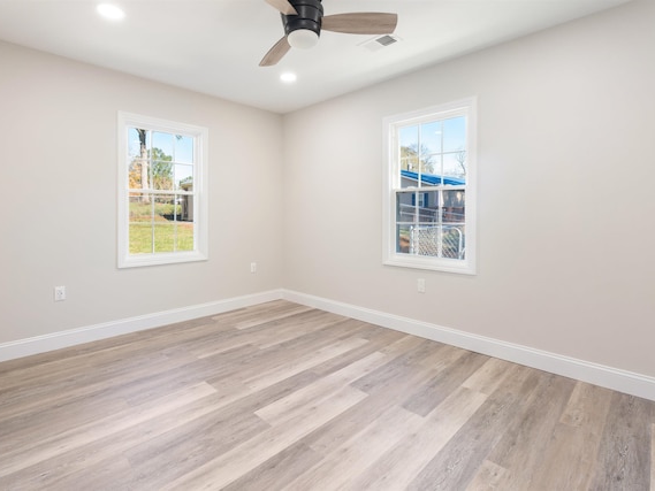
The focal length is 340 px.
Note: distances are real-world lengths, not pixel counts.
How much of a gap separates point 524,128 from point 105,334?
4334 millimetres

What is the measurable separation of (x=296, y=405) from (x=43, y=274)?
2.62 meters

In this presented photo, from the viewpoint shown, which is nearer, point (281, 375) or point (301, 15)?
point (301, 15)

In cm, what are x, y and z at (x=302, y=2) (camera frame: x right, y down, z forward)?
(-16, -147, 207)

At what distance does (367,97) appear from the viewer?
3.95m

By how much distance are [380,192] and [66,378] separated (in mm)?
3347

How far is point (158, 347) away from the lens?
3195 millimetres

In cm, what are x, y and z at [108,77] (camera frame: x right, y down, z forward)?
(-220, -169, 336)

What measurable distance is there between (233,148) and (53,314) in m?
2.69

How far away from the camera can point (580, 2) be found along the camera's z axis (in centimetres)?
242

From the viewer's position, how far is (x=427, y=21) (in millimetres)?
2608

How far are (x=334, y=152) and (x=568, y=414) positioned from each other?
3.42 meters

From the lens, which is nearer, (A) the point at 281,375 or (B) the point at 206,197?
(A) the point at 281,375

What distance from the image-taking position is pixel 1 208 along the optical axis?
2.81 meters

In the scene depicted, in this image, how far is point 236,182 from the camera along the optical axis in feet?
14.8

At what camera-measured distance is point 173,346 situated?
3231 millimetres

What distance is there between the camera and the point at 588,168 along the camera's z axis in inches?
103

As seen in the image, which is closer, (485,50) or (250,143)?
(485,50)

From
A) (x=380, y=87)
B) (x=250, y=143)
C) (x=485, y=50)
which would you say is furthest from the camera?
(x=250, y=143)

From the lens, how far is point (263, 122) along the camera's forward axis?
15.7ft

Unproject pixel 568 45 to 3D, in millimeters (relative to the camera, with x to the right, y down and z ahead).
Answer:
(1813, -1513, 2660)

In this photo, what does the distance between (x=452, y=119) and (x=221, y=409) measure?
322 centimetres

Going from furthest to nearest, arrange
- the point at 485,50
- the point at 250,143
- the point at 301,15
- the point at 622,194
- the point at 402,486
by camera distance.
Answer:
the point at 250,143
the point at 485,50
the point at 622,194
the point at 301,15
the point at 402,486
